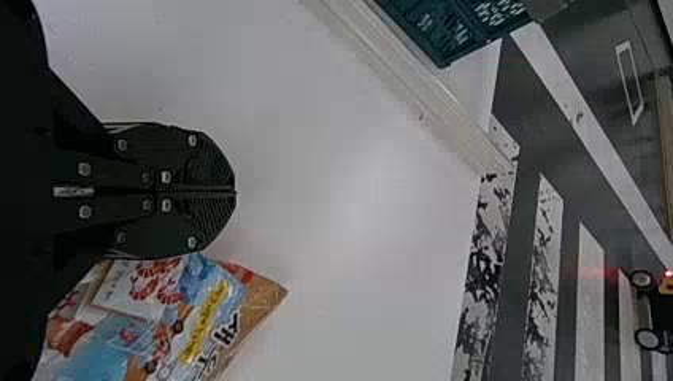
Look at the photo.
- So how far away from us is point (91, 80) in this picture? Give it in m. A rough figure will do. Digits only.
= 0.22
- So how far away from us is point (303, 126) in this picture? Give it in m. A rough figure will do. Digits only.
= 0.32
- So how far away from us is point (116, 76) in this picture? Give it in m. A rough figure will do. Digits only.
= 0.23
